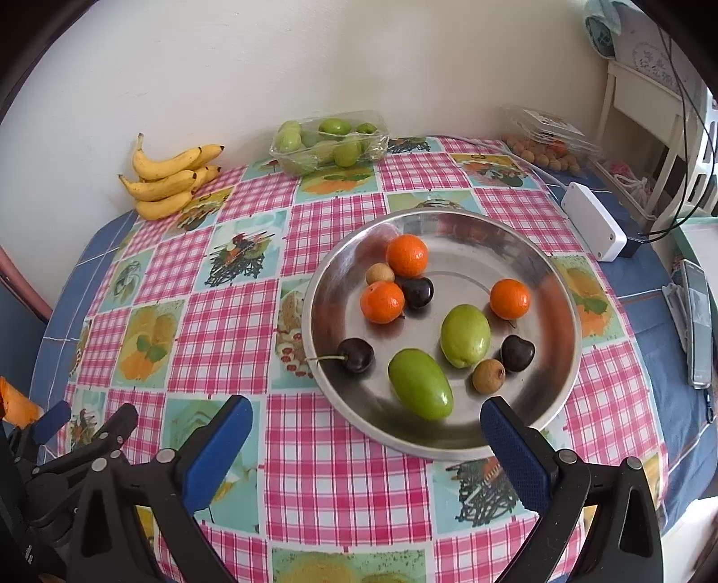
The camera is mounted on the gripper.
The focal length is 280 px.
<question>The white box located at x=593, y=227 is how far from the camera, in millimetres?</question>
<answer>249</answer>
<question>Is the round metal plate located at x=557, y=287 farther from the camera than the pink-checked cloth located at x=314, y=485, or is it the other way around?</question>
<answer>round metal plate</answer>
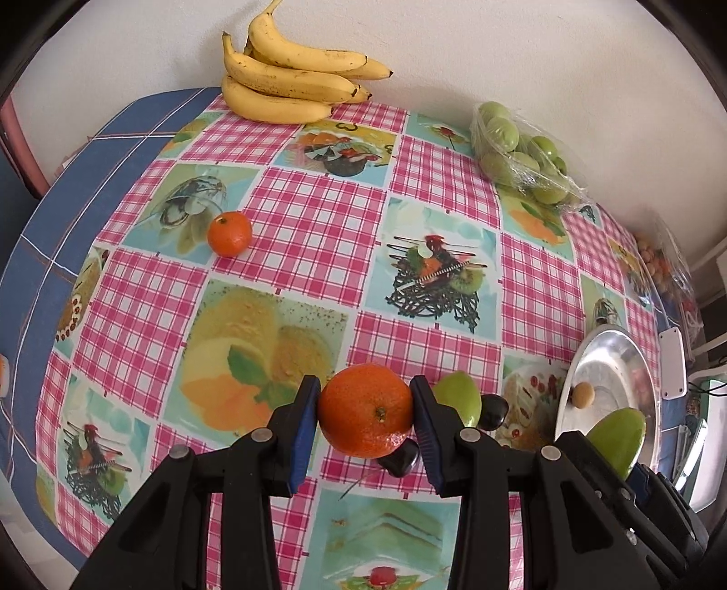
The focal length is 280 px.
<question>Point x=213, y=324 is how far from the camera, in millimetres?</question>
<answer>185</answer>
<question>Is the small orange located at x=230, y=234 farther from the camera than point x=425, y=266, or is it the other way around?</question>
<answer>point x=425, y=266</answer>
